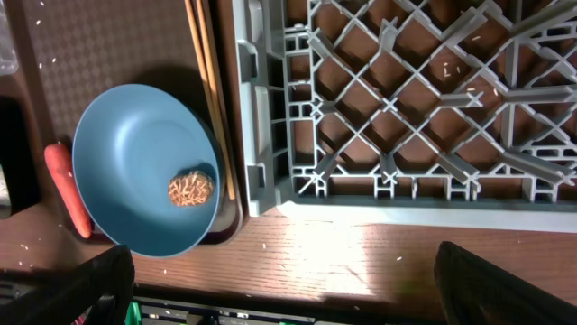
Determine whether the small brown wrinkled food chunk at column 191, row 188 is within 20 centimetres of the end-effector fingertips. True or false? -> False.
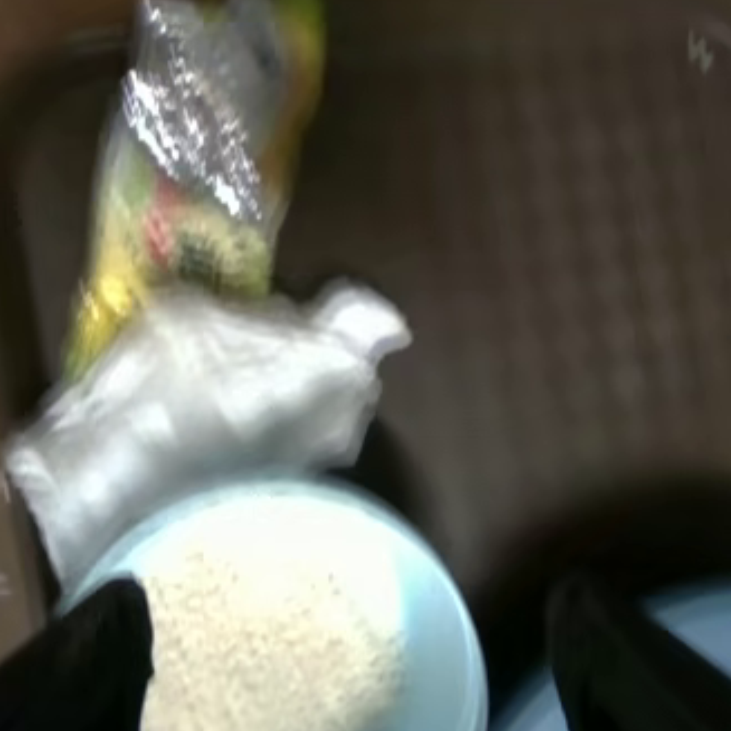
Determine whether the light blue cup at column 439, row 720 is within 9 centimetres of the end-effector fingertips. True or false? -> False.
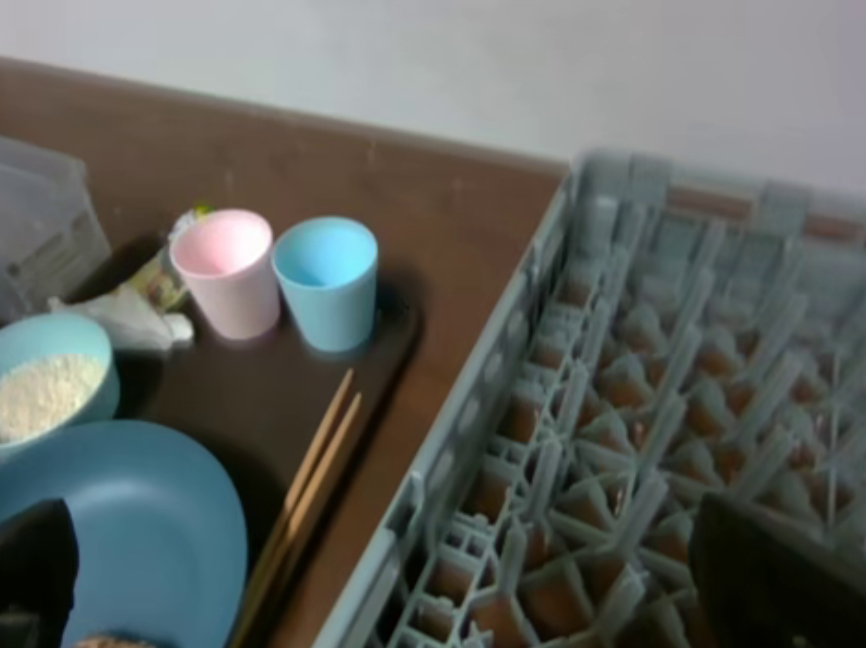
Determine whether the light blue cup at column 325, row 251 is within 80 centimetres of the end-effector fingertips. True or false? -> True.
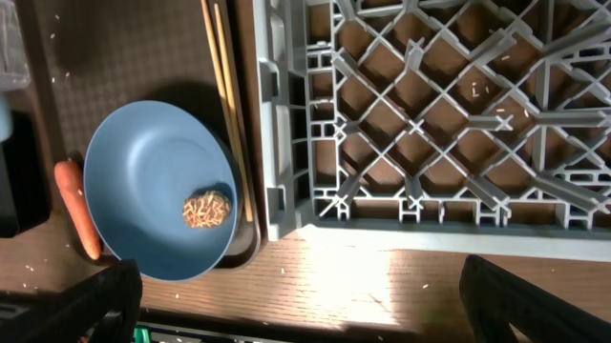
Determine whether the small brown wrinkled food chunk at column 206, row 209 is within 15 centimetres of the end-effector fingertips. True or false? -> False.
